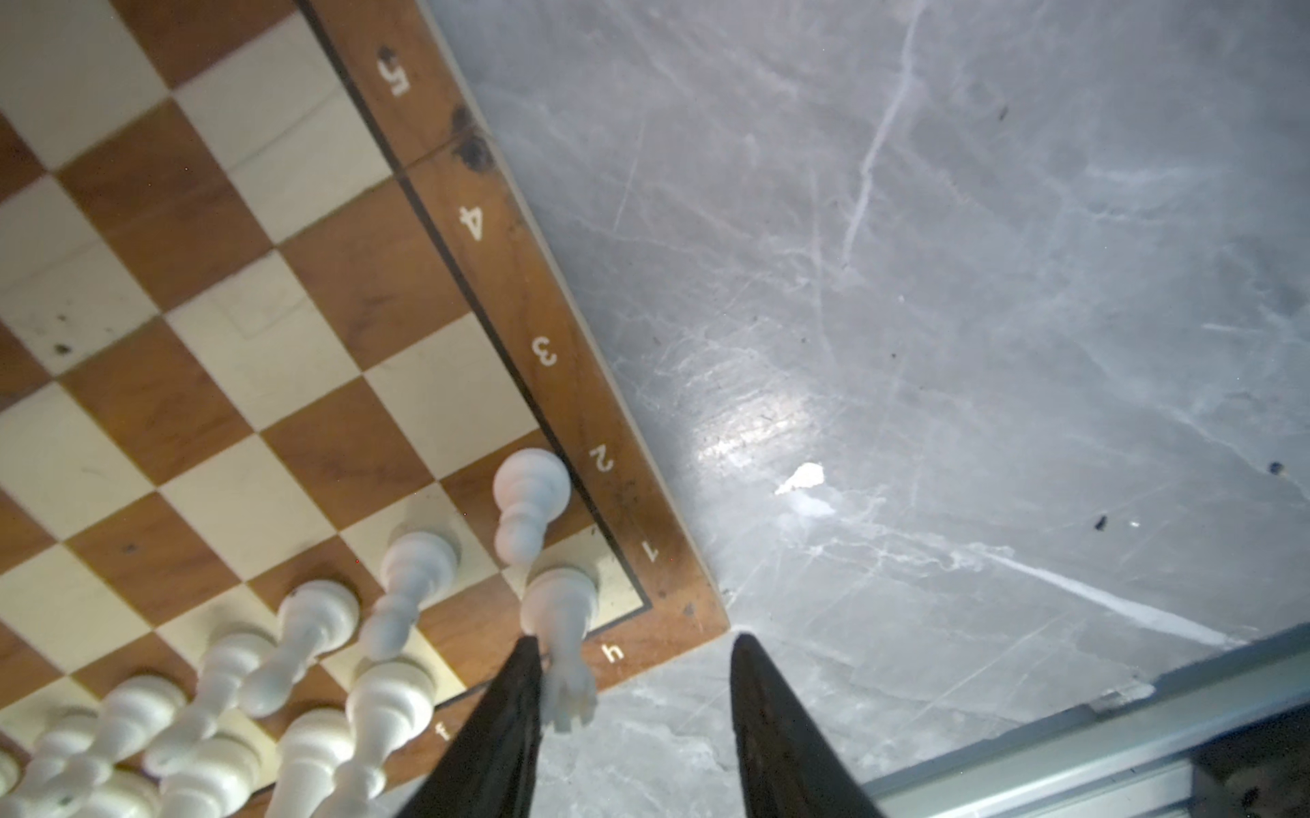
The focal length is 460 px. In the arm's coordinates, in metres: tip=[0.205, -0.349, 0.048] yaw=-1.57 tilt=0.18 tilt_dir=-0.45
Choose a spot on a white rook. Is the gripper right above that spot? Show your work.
White rook: at (560, 615)
Spot straight below the gripper: (628, 596)
Error right in the image ~ -0.015 m
Error up in the image ~ 0.007 m, after correcting for the viewing angle (in raw pixels, the point is below the landing spot)
Image right, in the arm's axes = (cos(yaw), sin(yaw)) = (cos(-1.57), sin(-1.57)) = (0.001, -1.000)
Image up, in the arm's axes = (-sin(yaw), cos(yaw)) = (1.000, 0.001)
Move = error right * image right + error up * image up = -0.015 * (0.001, -1.000) + 0.007 * (1.000, 0.001) = (0.007, 0.015) m
Target = tip + move = (0.205, -0.349) + (0.007, 0.015) = (0.212, -0.334) m
Length of the move = sqrt(0.007**2 + 0.015**2) = 0.017 m
Lined up (within 0.02 m)? 0.017 < 0.02, so yes
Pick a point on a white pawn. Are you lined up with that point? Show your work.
White pawn: at (527, 496)
Spot straight below the gripper: (628, 596)
Error right in the image ~ -0.020 m
Error up in the image ~ 0.033 m
Image right, in the arm's axes = (cos(yaw), sin(yaw)) = (cos(-1.57), sin(-1.57)) = (0.001, -1.000)
Image up, in the arm's axes = (-sin(yaw), cos(yaw)) = (1.000, 0.001)
Move = error right * image right + error up * image up = -0.020 * (0.001, -1.000) + 0.033 * (1.000, 0.001) = (0.033, 0.020) m
Target = tip + move = (0.205, -0.349) + (0.033, 0.020) = (0.238, -0.329) m
Length of the move = sqrt(0.033**2 + 0.020**2) = 0.039 m
Lined up (within 0.02 m)? 0.039 >= 0.02, so no
